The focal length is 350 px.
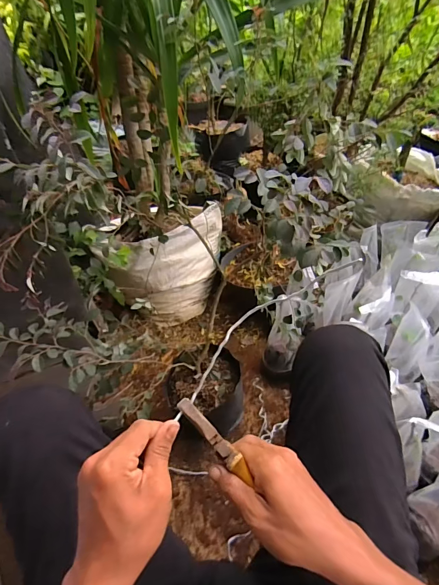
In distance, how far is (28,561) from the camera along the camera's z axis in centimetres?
34.7

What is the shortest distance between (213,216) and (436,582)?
948 millimetres

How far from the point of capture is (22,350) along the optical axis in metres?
0.544

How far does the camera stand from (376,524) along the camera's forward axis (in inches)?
14.59

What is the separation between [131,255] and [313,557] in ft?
2.551

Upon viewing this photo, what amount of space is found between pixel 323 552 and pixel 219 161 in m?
1.513

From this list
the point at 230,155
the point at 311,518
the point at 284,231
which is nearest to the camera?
the point at 311,518

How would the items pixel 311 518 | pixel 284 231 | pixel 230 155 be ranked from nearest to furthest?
1. pixel 311 518
2. pixel 284 231
3. pixel 230 155

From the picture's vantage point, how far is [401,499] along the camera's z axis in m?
0.391

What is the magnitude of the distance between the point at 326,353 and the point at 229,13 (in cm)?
48.1

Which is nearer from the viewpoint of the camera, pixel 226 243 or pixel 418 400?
pixel 418 400

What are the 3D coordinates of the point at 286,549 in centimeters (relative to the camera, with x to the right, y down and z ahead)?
(5.5, 20.9, 28.6)

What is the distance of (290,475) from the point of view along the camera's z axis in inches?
12.19

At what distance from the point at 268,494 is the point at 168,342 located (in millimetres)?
756

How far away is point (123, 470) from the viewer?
269 millimetres

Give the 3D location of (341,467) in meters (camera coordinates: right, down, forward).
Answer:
(0.138, 0.198, 0.398)

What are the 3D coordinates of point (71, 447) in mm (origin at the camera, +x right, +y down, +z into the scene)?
(-161, 168, 382)

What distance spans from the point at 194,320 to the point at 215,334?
81 millimetres

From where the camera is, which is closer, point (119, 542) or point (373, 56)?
point (119, 542)

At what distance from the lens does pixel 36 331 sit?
1.870 feet

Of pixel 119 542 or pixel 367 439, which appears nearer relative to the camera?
pixel 119 542

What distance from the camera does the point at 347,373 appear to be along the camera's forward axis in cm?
42.3

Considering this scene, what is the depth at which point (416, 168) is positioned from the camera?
4.443 feet
